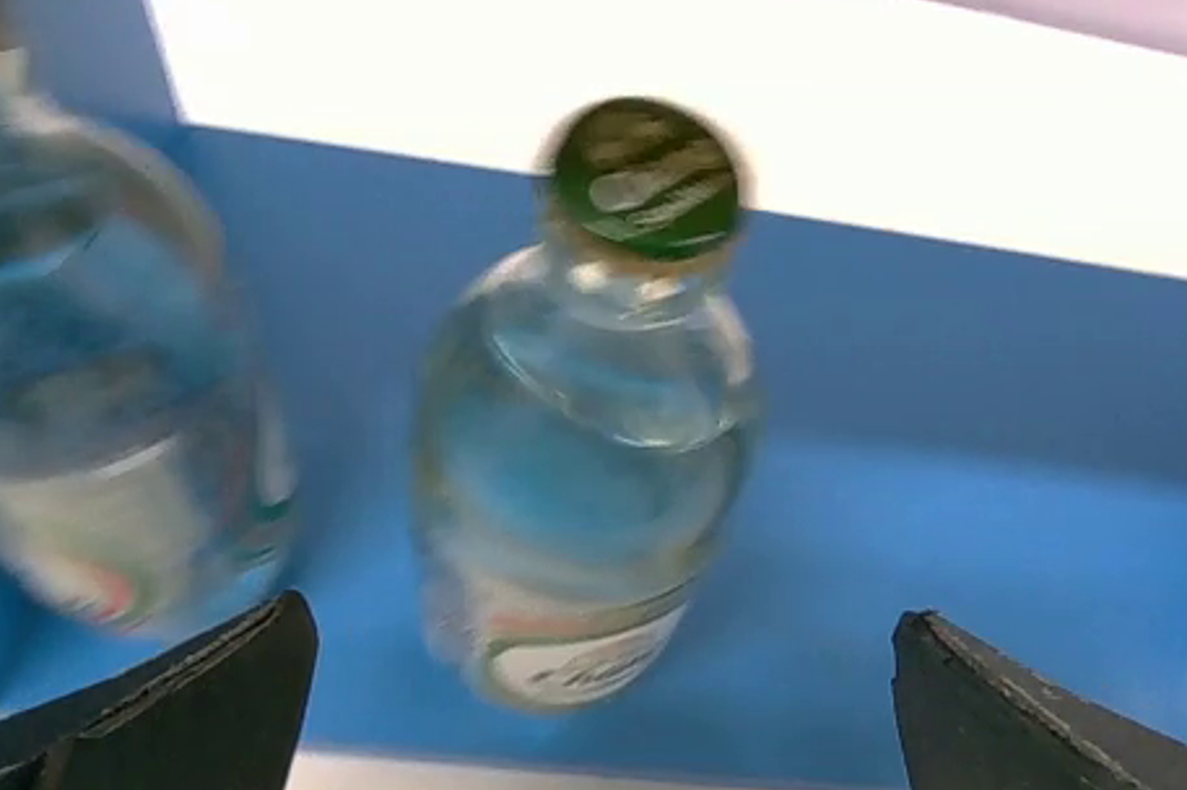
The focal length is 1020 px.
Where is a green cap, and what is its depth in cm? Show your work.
Position in the image: (640, 188)
Edges: (545, 163), (742, 202)
Apparent size = √((742 - 545)² + (202 - 163)²) = 201 px
Real size ≈ 2.6 cm
Distance = focal length · real size / apparent size = 1020 · 2.6 / 201 = 13.2 cm
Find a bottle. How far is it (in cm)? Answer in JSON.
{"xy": [588, 398], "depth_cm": 15.5}
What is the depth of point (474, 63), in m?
0.377
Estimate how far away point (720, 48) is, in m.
0.404
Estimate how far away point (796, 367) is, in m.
0.332
